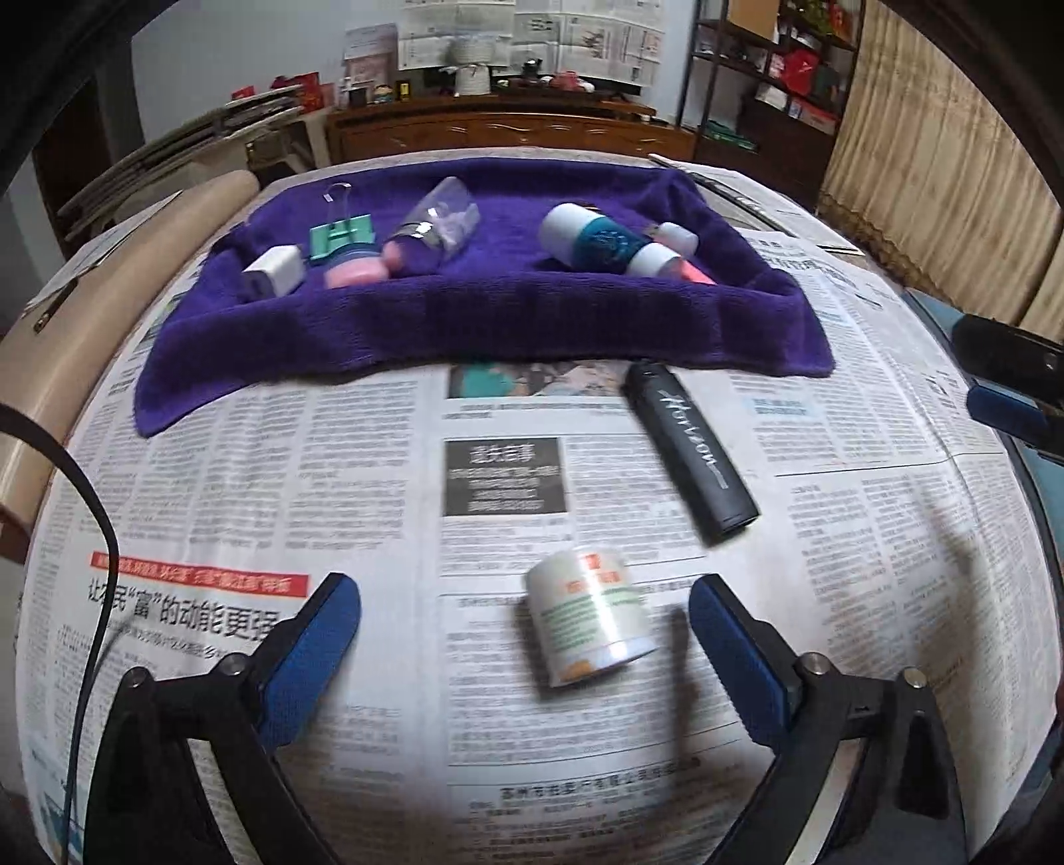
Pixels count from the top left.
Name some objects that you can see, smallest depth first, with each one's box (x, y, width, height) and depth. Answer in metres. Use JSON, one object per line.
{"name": "purple towel", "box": [134, 158, 699, 278], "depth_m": 0.150}
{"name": "white small box", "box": [243, 246, 62, 51], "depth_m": 0.179}
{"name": "clear plastic bottle", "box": [382, 176, 97, 100], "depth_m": 0.196}
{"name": "green binder clip", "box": [310, 182, 65, 81], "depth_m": 0.214}
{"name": "wooden cabinet", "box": [327, 98, 367, 66], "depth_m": 1.358}

